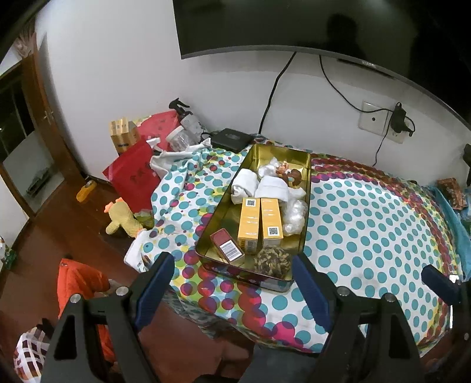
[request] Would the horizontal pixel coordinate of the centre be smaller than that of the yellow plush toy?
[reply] no
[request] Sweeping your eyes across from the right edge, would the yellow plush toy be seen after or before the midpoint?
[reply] after
